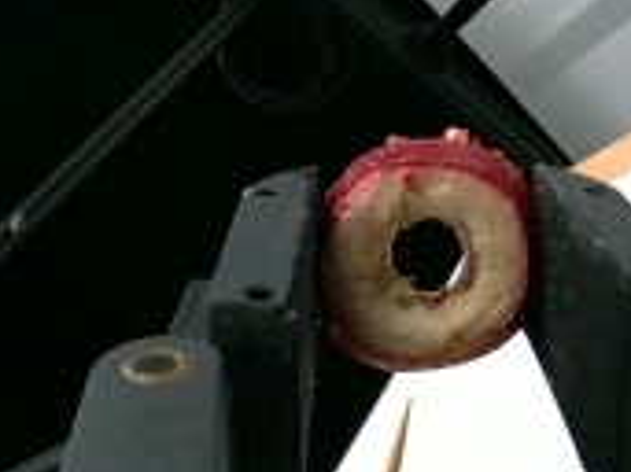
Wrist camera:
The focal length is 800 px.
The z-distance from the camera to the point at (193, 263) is 1.40 metres.
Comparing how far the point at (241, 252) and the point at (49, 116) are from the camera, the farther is the point at (49, 116).
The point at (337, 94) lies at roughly 1.58 metres from the camera.
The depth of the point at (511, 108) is 1.54 metres.
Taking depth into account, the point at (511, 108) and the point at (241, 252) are 1.53 metres apart.
